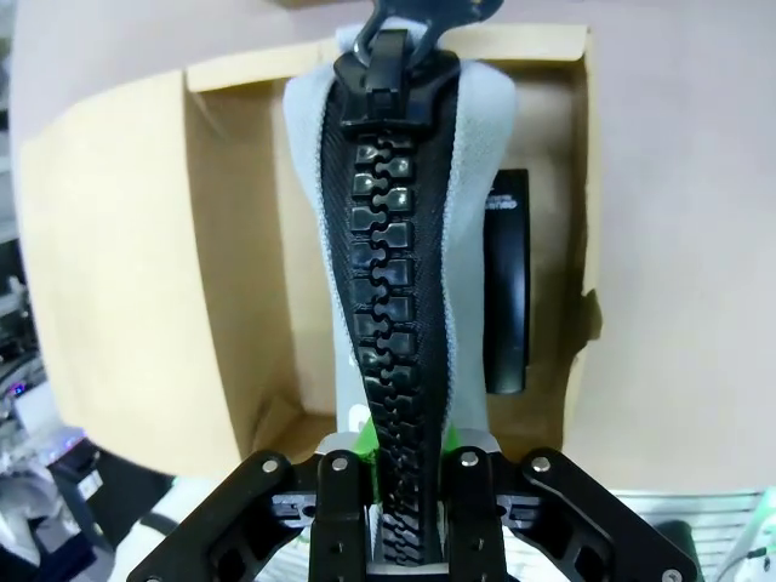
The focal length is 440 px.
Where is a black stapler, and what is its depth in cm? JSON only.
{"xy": [508, 285], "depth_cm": 20.7}
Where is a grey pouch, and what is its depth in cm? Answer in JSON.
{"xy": [485, 135], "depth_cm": 9.6}
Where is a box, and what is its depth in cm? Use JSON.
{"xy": [232, 315], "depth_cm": 24.1}
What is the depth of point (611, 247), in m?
0.234
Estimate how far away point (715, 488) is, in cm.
26.0
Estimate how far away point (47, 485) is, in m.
1.782
